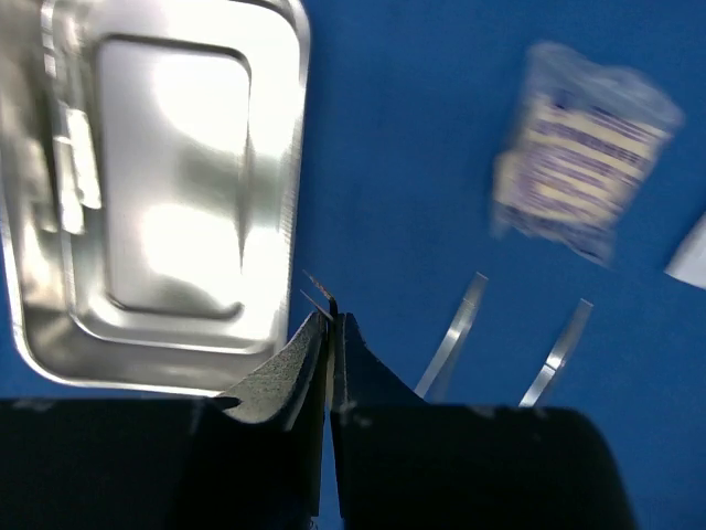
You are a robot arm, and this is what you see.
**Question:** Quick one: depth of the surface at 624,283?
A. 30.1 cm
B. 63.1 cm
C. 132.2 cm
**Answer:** A

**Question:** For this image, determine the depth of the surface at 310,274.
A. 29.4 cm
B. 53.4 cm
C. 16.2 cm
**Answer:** A

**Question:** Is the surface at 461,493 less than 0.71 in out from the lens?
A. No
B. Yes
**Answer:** A

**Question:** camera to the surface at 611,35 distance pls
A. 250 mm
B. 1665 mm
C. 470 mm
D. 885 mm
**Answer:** A

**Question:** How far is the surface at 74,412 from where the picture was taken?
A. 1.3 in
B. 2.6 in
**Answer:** A

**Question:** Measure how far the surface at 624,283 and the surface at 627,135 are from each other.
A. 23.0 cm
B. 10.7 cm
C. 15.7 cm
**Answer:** B

